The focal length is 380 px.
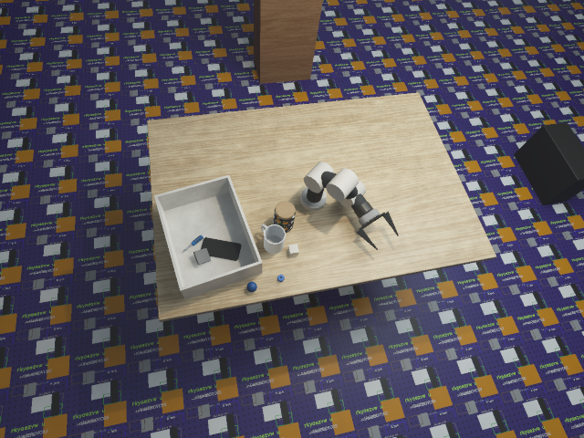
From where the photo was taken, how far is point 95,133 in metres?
2.519

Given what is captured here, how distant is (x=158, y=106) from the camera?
266.8 centimetres

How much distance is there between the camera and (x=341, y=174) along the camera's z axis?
4.546ft

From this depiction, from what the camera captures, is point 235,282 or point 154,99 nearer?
point 235,282

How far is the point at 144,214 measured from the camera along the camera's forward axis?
2.283m

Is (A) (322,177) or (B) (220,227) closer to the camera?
(A) (322,177)

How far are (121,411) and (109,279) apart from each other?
67.7cm

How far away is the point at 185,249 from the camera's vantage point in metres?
1.477

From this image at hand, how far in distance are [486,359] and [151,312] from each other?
6.031ft

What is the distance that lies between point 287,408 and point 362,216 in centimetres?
106.4

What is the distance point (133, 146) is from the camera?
8.197 ft

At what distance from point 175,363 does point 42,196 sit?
1.313 metres

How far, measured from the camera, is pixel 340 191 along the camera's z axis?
4.467 ft

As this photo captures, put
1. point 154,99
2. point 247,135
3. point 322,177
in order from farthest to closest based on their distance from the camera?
1. point 154,99
2. point 247,135
3. point 322,177

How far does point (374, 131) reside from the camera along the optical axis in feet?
6.061

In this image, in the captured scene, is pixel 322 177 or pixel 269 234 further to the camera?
pixel 269 234

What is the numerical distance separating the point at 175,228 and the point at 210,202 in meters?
0.180

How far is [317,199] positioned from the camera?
1.574 meters

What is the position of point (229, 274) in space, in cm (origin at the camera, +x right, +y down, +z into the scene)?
(-22.2, 19.6, 134.1)

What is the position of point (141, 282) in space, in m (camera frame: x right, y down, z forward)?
(-0.834, 0.352, 2.098)

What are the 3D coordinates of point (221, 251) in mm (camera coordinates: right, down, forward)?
(-279, 128, 1491)

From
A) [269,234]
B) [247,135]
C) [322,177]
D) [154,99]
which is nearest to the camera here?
[322,177]

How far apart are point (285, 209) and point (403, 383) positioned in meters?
1.201
